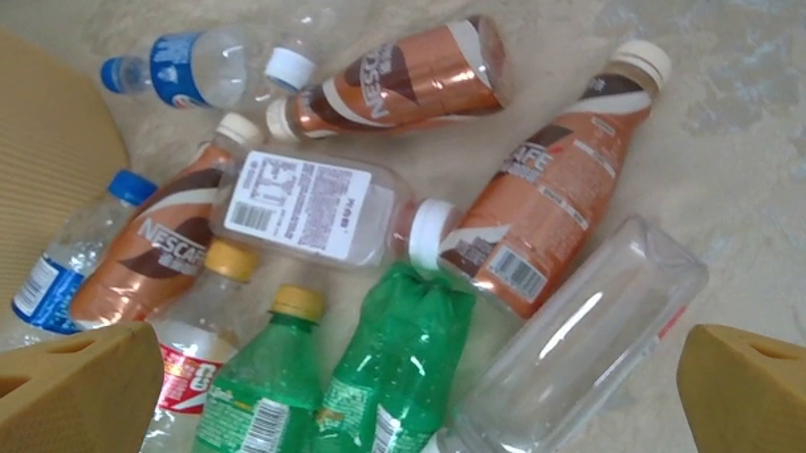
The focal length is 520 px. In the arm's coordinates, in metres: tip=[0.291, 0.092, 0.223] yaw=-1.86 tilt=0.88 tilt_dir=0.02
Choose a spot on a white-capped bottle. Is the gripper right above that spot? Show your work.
White-capped bottle: at (575, 350)
Going straight down, the gripper lands at: (539, 353)
Error right in the picture ≈ 0.015 m
Error up in the picture ≈ 0.001 m
Picture right, in the arm's axes = (cos(yaw), sin(yaw)) = (cos(-1.86), sin(-1.86)) = (-0.285, -0.958)
Picture up, in the arm's axes = (-sin(yaw), cos(yaw)) = (0.958, -0.285)
Move = error right * picture right + error up * picture up = 0.015 * (-0.285, -0.958) + 0.001 * (0.958, -0.285) = (-0.003, -0.015) m
Target = tip + move = (0.291, 0.092) + (-0.003, -0.015) = (0.288, 0.077) m
Length of the move = sqrt((-0.003)^2 + (-0.015)^2) = 0.015 m
Lined up (within 0.02 m)? 0.015 < 0.02, so yes
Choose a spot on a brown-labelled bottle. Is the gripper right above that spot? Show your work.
Brown-labelled bottle: at (515, 244)
Going straight down, the gripper lands at: (539, 353)
Error right in the picture ≈ -0.008 m
Error up in the picture ≈ 0.048 m
Picture right, in the arm's axes = (cos(yaw), sin(yaw)) = (cos(-1.86), sin(-1.86)) = (-0.285, -0.958)
Picture up, in the arm's axes = (-sin(yaw), cos(yaw)) = (0.958, -0.285)
Move = error right * picture right + error up * picture up = -0.008 * (-0.285, -0.958) + 0.048 * (0.958, -0.285) = (0.048, -0.006) m
Target = tip + move = (0.291, 0.092) + (0.048, -0.006) = (0.339, 0.086) m
Length of the move = sqrt(0.048^2 + (-0.006)^2) = 0.048 m
Lined up (within 0.02 m)? 0.048 >= 0.02, so no
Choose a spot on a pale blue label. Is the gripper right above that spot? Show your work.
Pale blue label: at (172, 78)
Going straight down, the gripper lands at: (539, 353)
Error right in the picture ≈ -0.242 m
Error up in the picture ≈ 0.182 m
Picture right, in the arm's axes = (cos(yaw), sin(yaw)) = (cos(-1.86), sin(-1.86)) = (-0.285, -0.958)
Picture up, in the arm's axes = (-sin(yaw), cos(yaw)) = (0.958, -0.285)
Move = error right * picture right + error up * picture up = -0.242 * (-0.285, -0.958) + 0.182 * (0.958, -0.285) = (0.243, 0.180) m
Target = tip + move = (0.291, 0.092) + (0.243, 0.180) = (0.534, 0.272) m
Length of the move = sqrt(0.243^2 + 0.180^2) = 0.302 m
Lined up (within 0.02 m)? 0.302 >= 0.02, so no
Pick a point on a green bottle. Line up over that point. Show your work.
Green bottle: at (264, 399)
Going straight down, the gripper lands at: (539, 353)
Error right in the picture ≈ -0.146 m
Error up in the picture ≈ -0.024 m
Picture right, in the arm's axes = (cos(yaw), sin(yaw)) = (cos(-1.86), sin(-1.86)) = (-0.285, -0.958)
Picture up, in the arm's axes = (-sin(yaw), cos(yaw)) = (0.958, -0.285)
Move = error right * picture right + error up * picture up = -0.146 * (-0.285, -0.958) + (-0.024) * (0.958, -0.285) = (0.019, 0.147) m
Target = tip + move = (0.291, 0.092) + (0.019, 0.147) = (0.310, 0.239) m
Length of the move = sqrt(0.019^2 + 0.147^2) = 0.148 m
Lined up to begin with (within 0.02 m)? 0.148 >= 0.02, so no
